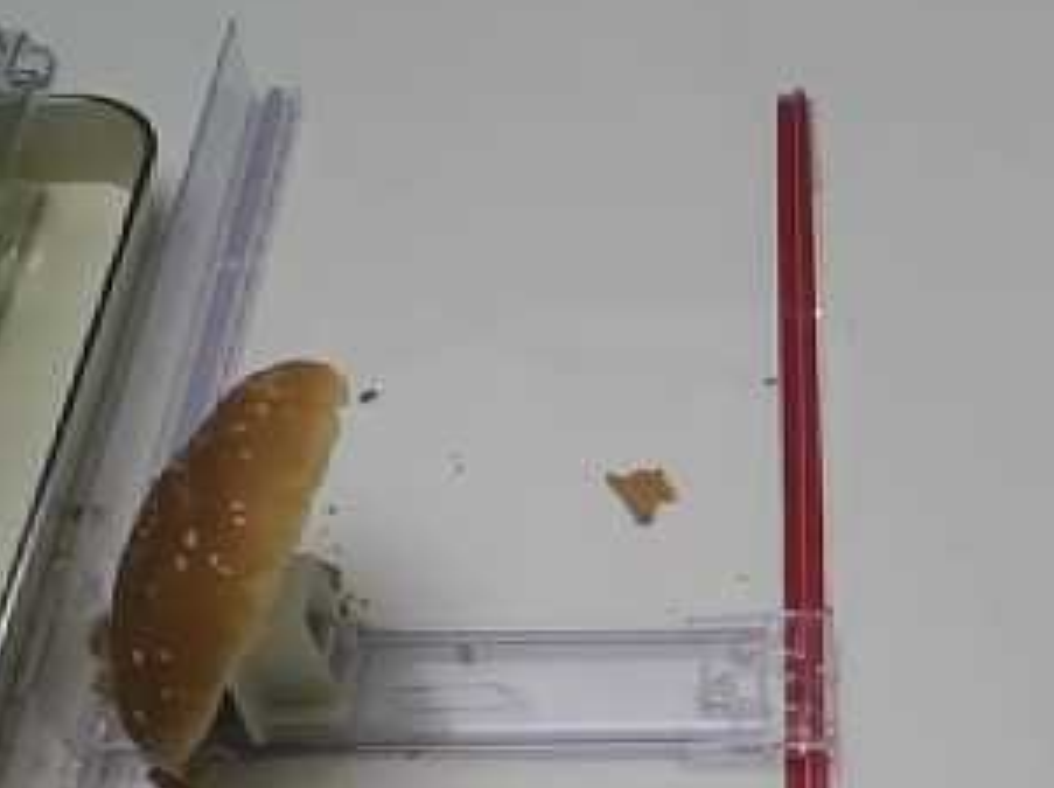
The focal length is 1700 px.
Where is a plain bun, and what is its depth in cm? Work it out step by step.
Pixel: (232, 499)
Endpoints: (126, 733), (293, 363)
Span in the image = √((293 − 126)² + (733 − 363)²) = 406 px
Physical span ≈ 8.5 cm
Distance from the camera = focal length × physical span / span in the image = 1700 × 8.5 / 406 = 35.6 cm
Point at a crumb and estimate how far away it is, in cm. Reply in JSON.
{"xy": [646, 488], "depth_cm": 44.8}
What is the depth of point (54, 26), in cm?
57.3
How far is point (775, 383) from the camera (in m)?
0.469
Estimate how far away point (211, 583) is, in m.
0.334
